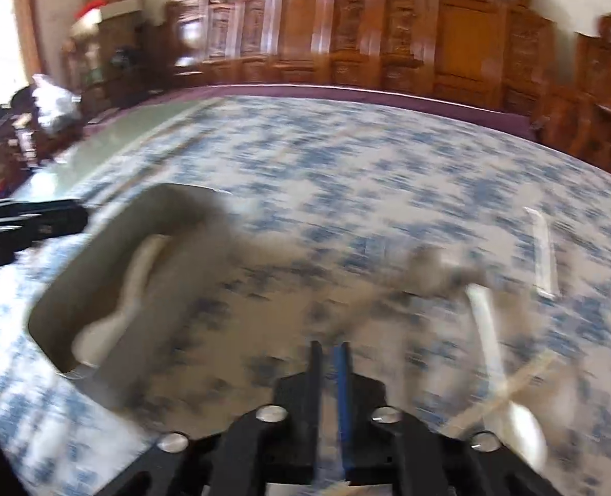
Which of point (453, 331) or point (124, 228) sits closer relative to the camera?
point (453, 331)

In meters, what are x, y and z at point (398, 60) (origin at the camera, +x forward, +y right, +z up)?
(1.071, 0.356, 0.762)

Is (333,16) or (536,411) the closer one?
(536,411)

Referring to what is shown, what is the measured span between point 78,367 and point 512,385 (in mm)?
351

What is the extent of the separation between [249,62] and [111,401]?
158.4 centimetres

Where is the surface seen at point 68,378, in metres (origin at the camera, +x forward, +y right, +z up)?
(0.153, -0.161, -0.081)

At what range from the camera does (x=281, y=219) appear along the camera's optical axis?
13.29 inches

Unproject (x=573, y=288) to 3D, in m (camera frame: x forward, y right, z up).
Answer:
(0.232, 0.269, -0.034)

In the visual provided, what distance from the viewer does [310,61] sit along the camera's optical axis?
1.24m

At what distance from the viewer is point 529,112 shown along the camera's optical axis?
2.961ft

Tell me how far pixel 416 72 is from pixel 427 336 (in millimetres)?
1190

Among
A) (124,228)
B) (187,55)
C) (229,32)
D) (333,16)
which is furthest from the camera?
(187,55)

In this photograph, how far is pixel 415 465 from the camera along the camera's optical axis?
0.05 metres

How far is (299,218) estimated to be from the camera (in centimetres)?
33.5

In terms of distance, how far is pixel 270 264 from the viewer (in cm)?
28.7

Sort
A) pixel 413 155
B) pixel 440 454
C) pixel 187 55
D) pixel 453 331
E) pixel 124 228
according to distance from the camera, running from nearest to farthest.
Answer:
pixel 440 454 < pixel 453 331 < pixel 124 228 < pixel 413 155 < pixel 187 55

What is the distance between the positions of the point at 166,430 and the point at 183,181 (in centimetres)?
34.3

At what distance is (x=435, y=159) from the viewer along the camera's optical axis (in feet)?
1.39

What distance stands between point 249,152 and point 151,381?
369mm

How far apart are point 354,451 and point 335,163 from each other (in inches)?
15.60

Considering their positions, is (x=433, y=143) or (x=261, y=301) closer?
(x=261, y=301)

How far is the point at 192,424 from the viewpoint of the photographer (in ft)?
0.59

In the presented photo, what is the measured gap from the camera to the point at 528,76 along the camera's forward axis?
33.15 inches
